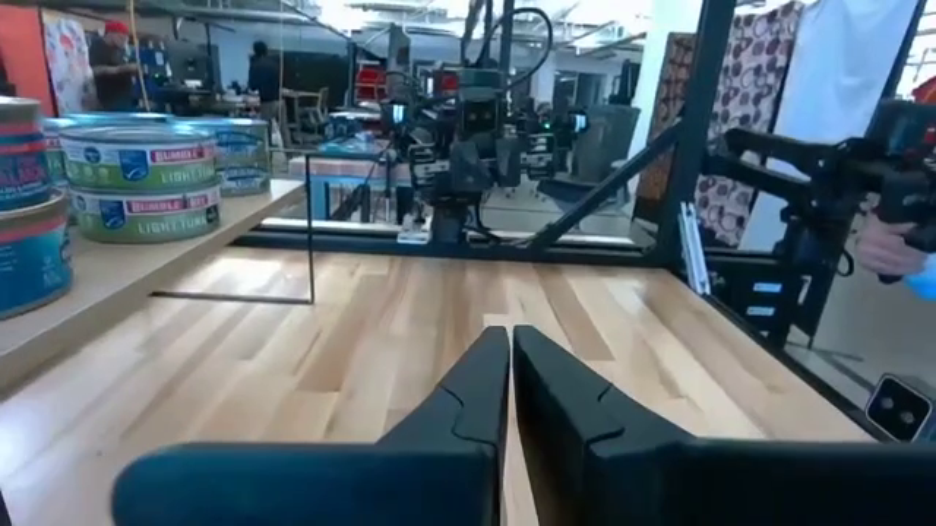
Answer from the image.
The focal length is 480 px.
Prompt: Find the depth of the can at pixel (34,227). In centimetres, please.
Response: 19.6 centimetres

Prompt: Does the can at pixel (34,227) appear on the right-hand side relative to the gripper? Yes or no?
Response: No

